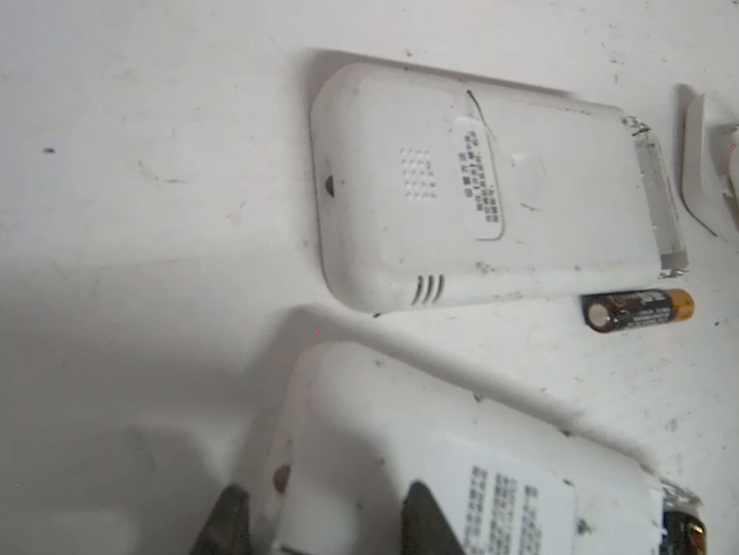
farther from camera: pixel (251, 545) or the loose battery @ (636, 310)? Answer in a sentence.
That would be the loose battery @ (636, 310).
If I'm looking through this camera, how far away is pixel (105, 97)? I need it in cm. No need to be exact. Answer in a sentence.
Pixel (105, 97) sits about 10 centimeters away.
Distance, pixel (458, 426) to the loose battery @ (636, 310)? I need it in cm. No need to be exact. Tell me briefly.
Around 8 centimeters, point to point.
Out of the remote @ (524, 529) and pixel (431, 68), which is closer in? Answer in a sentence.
That's the remote @ (524, 529).
